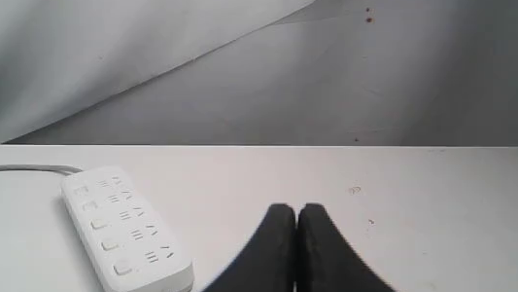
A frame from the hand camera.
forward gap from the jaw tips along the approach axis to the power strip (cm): 28.8
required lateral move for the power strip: left
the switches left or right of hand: left
